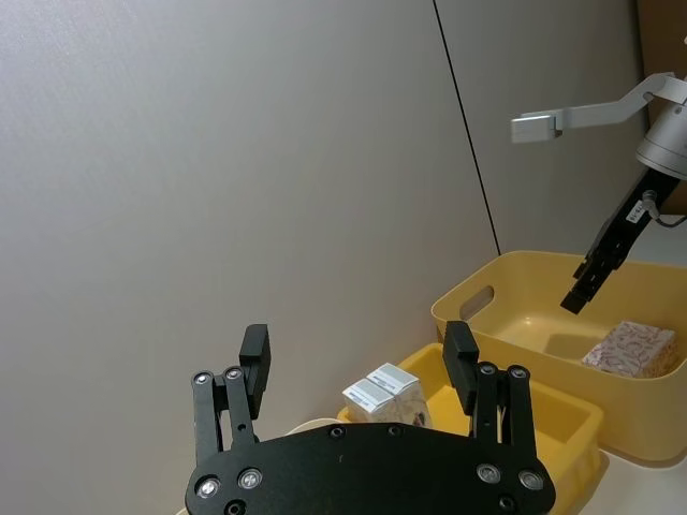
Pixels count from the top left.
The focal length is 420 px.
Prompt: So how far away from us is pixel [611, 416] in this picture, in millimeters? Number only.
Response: 409

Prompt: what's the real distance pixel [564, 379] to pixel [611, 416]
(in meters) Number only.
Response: 0.052

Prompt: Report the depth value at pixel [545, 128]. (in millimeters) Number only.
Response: 394

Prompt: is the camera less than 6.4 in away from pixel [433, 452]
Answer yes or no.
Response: Yes.

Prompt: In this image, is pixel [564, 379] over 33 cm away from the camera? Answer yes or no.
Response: Yes.

